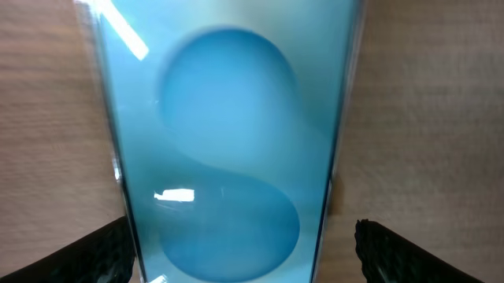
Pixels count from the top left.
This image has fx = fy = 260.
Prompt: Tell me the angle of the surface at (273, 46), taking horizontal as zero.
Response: 3 deg

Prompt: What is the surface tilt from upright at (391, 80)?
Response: 90 deg

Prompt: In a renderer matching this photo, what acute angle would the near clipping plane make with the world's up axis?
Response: 67 deg

